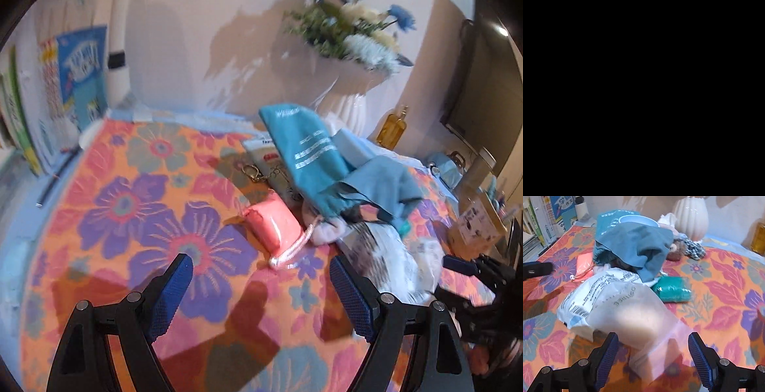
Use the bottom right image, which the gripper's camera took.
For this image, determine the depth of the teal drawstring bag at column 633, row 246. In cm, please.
Roughly 16.7 cm.
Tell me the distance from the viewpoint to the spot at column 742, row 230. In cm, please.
Roughly 29.7 cm.
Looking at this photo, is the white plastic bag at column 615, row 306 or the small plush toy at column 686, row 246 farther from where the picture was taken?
The small plush toy.
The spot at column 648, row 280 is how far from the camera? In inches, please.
Roughly 6.9 in.
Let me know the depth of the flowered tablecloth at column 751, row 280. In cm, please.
Roughly 20.8 cm.
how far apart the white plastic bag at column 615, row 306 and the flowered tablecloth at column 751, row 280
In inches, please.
Roughly 10.0 in.
